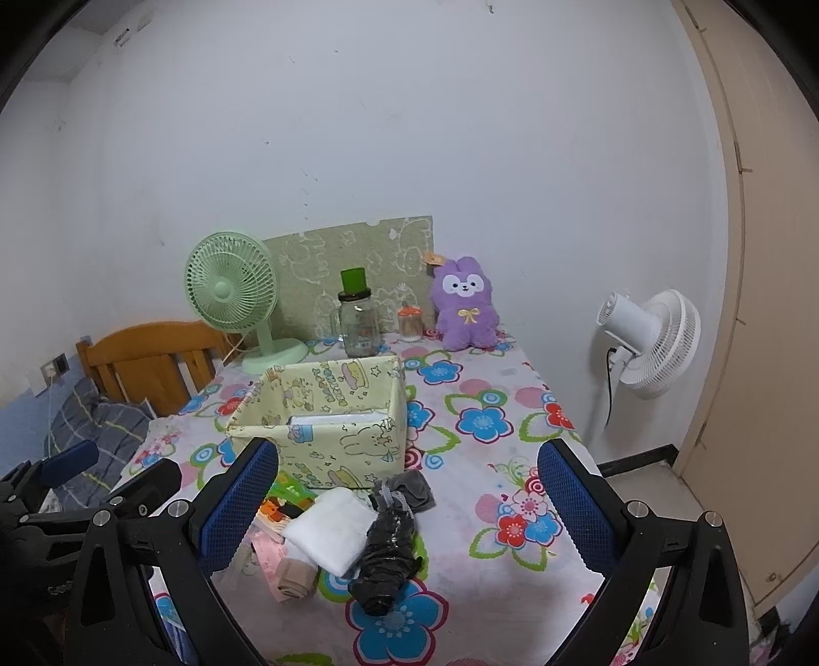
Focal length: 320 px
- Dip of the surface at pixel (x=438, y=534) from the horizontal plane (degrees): 0
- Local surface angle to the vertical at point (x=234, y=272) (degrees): 2
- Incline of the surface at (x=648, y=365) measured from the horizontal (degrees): 65
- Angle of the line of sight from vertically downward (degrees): 69
